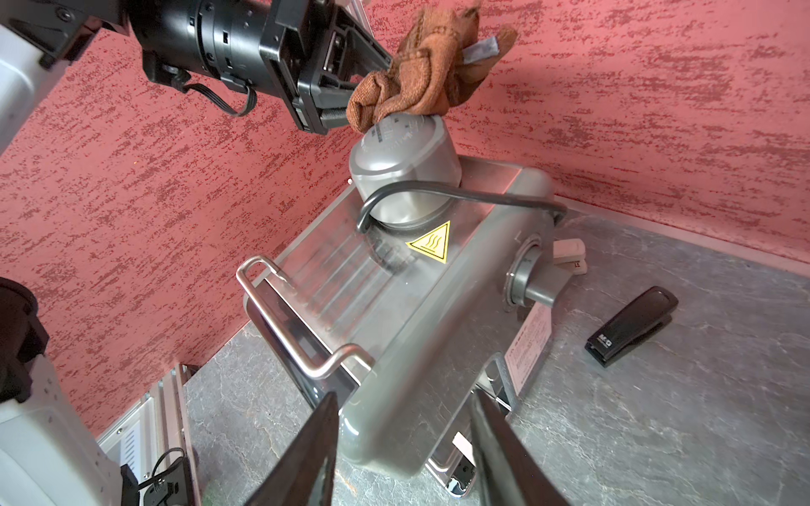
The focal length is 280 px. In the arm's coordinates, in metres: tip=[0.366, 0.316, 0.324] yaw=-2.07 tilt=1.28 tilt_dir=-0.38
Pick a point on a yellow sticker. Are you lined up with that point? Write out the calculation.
Yellow sticker: at (431, 245)
Going straight down, the gripper lands: below the picture
Offset right in the picture ≈ 0.009 m
Offset up in the picture ≈ 0.101 m
Picture right, in the arm's axes = (cos(yaw), sin(yaw)) = (cos(-2.07), sin(-2.07)) = (-0.479, -0.878)
Picture up, in the arm's axes = (-sin(yaw), cos(yaw)) = (0.878, -0.479)
Move = offset right * picture right + offset up * picture up = 0.009 * (-0.479, -0.878) + 0.101 * (0.878, -0.479) = (0.084, -0.056) m
New position = tip + move = (0.366, 0.316) + (0.084, -0.056) = (0.450, 0.260) m
Distance to move = sqrt(0.084^2 + (-0.056)^2) = 0.101 m
Lined up (within 0.02 m)? 0.101 >= 0.02, so no
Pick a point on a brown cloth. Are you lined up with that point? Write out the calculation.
Brown cloth: at (428, 81)
Going straight down, the gripper lands: below the picture
Offset right in the picture ≈ 0.033 m
Offset up in the picture ≈ 0.175 m
Picture right, in the arm's axes = (cos(yaw), sin(yaw)) = (cos(-2.07), sin(-2.07)) = (-0.479, -0.878)
Picture up, in the arm's axes = (-sin(yaw), cos(yaw)) = (0.878, -0.479)
Move = offset right * picture right + offset up * picture up = 0.033 * (-0.479, -0.878) + 0.175 * (0.878, -0.479) = (0.138, -0.113) m
New position = tip + move = (0.366, 0.316) + (0.138, -0.113) = (0.504, 0.203) m
Distance to move = sqrt(0.138^2 + (-0.113)^2) = 0.178 m
Lined up (within 0.02 m)? 0.178 >= 0.02, so no
